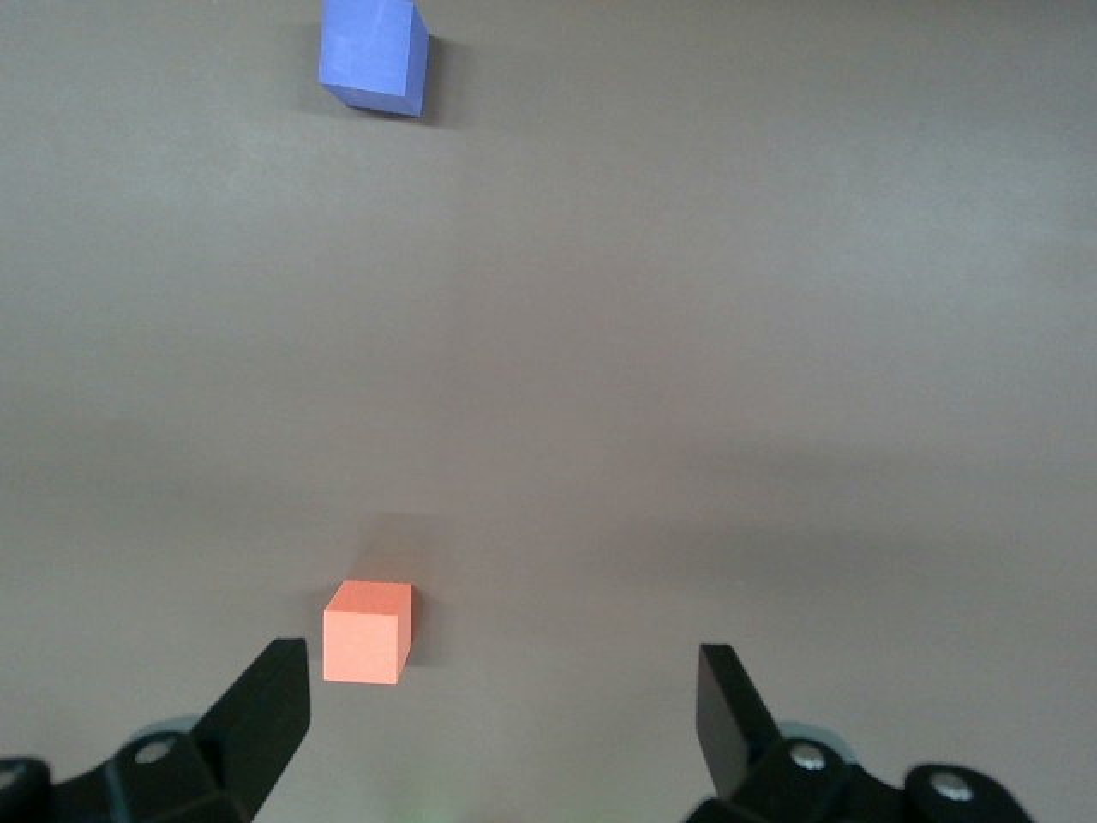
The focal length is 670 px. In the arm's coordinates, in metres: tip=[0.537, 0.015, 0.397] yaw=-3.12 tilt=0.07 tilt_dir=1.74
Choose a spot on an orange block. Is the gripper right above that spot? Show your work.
Orange block: at (369, 633)
Spot straight below the gripper: (530, 399)
Offset right in the image ≈ -0.134 m
Offset up in the image ≈ -0.183 m
Image right, in the arm's axes = (cos(yaw), sin(yaw)) = (cos(-3.12), sin(-3.12)) = (-1.000, -0.022)
Image up, in the arm's axes = (-sin(yaw), cos(yaw)) = (0.022, -1.000)
Move = offset right × image right + offset up × image up = -0.134 × (-1.000, -0.022) + (-0.183) × (0.022, -1.000) = (0.130, 0.186) m
Goal = tip + move = (0.537, 0.015) + (0.130, 0.186) = (0.667, 0.201) m
Length of the move = √(0.130² + 0.186²) = 0.227 m
Lined up (within 0.02 m)? 0.227 ≥ 0.02, so no
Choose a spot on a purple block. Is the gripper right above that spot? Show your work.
Purple block: at (372, 57)
Spot straight below the gripper: (530, 399)
Offset right in the image ≈ -0.102 m
Offset up in the image ≈ 0.247 m
Image right, in the arm's axes = (cos(yaw), sin(yaw)) = (cos(-3.12), sin(-3.12)) = (-1.000, -0.022)
Image up, in the arm's axes = (-sin(yaw), cos(yaw)) = (0.022, -1.000)
Move = offset right × image right + offset up × image up = -0.102 × (-1.000, -0.022) + 0.247 × (0.022, -1.000) = (0.107, -0.245) m
Goal = tip + move = (0.537, 0.015) + (0.107, -0.245) = (0.644, -0.230) m
Length of the move = √(0.107² + (-0.245)²) = 0.267 m
Lined up (within 0.02 m)? 0.267 ≥ 0.02, so no
